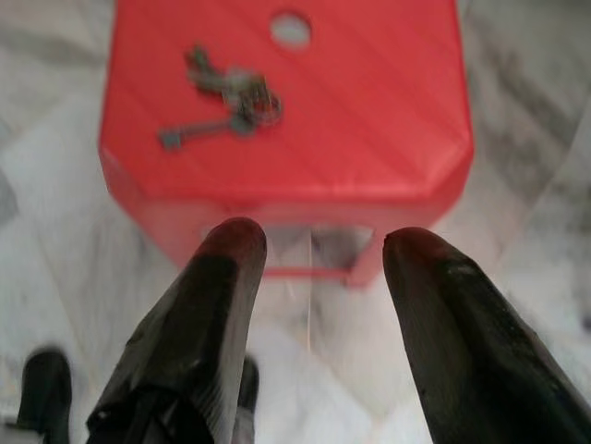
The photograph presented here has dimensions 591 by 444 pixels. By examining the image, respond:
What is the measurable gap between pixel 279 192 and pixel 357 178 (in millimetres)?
51

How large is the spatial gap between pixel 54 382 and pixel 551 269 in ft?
2.84

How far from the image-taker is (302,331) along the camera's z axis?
63.6 cm

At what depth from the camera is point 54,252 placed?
2.143ft

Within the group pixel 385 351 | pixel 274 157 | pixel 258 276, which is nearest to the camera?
pixel 258 276

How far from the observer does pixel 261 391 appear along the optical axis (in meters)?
0.61

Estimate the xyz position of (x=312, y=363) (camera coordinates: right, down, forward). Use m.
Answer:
(0.033, 0.247, 0.625)

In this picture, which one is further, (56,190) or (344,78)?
(56,190)

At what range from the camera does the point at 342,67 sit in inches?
10.16

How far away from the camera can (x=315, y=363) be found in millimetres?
625

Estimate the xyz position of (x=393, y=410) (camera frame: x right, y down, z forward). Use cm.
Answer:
(16.7, 31.9, 61.2)

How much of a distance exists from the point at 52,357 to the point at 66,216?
237 mm

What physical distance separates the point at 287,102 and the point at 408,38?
102 millimetres

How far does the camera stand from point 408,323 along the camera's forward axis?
8.6cm

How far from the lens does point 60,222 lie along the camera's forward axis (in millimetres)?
665

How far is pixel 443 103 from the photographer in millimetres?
256

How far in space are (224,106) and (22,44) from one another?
32.09 inches

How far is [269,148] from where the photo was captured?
0.792ft

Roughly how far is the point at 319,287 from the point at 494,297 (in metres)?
0.60

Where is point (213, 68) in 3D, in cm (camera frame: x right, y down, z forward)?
(-5.4, -10.0, 25.2)

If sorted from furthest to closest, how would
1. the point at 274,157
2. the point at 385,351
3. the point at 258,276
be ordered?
the point at 385,351 → the point at 274,157 → the point at 258,276

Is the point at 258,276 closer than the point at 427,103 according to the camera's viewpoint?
Yes

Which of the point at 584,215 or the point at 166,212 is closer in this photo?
the point at 166,212
